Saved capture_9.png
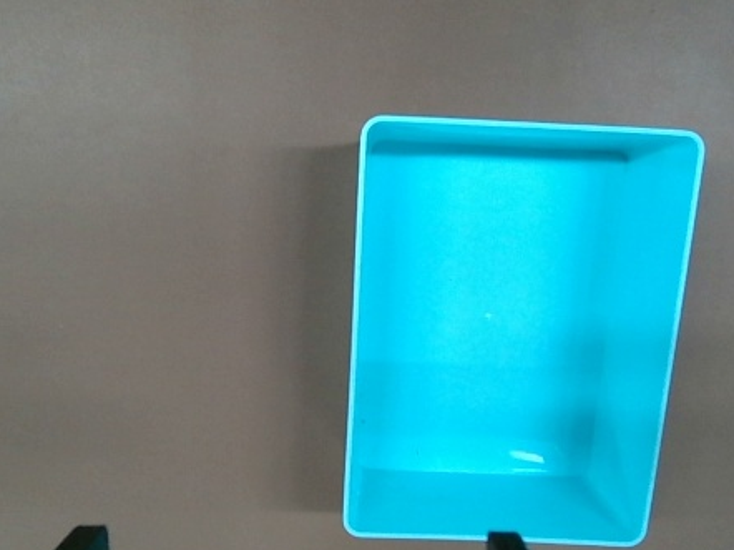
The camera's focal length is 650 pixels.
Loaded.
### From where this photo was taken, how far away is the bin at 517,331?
587 mm

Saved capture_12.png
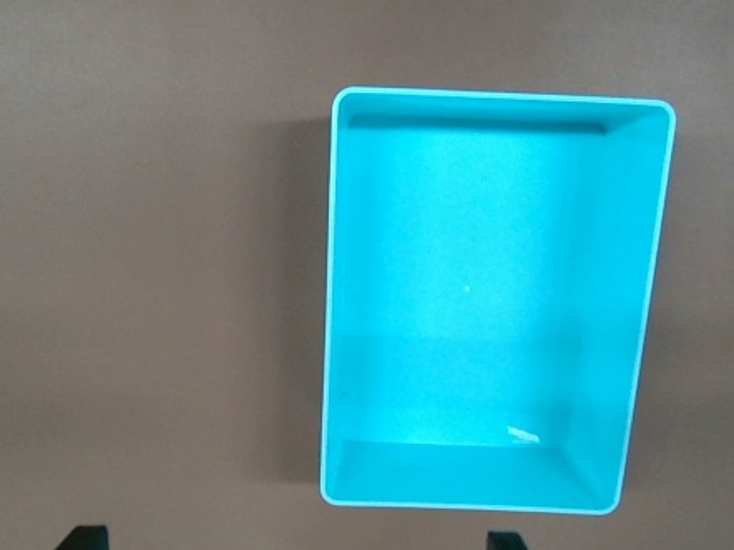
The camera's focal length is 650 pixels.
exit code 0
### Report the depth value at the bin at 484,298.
592 mm

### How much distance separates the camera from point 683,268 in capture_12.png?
593 mm

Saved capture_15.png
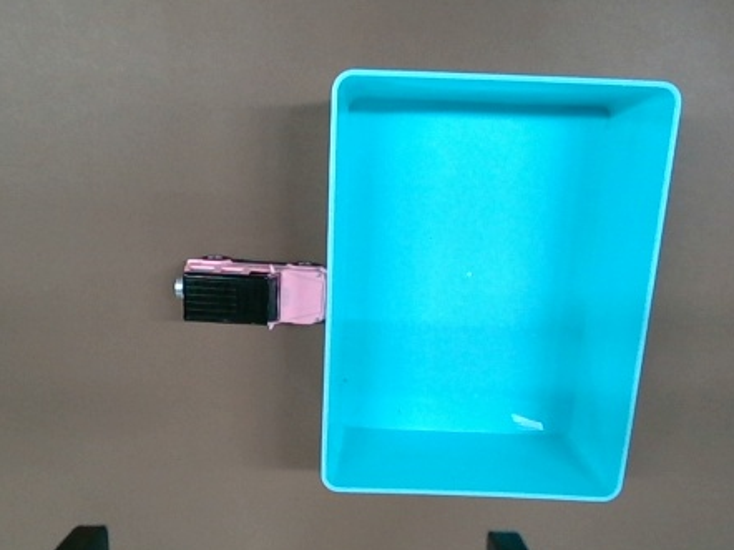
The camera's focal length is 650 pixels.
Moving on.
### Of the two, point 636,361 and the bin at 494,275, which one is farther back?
the bin at 494,275

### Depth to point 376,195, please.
573 mm

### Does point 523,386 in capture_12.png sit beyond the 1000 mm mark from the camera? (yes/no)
no

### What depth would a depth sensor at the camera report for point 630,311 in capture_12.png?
513 mm

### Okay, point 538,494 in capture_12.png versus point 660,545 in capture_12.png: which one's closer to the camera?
point 538,494 in capture_12.png

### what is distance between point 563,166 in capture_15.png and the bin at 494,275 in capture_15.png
111 mm

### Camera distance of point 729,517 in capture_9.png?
619 mm

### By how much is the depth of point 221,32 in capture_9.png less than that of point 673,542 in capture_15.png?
91 mm

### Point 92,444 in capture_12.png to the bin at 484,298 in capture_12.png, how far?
401 mm

